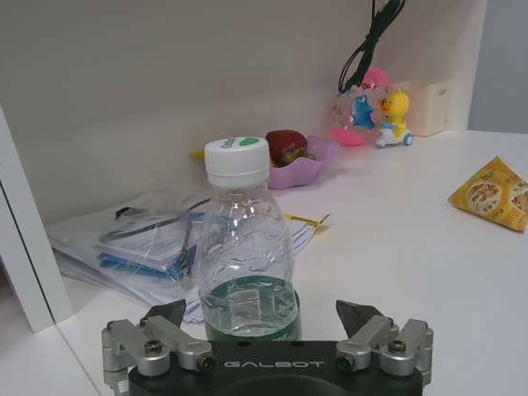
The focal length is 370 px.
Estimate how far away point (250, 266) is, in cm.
18.8
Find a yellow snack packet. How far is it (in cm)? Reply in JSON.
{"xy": [493, 193], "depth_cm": 45.0}
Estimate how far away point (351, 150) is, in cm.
83.3
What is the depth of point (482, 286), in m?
0.340
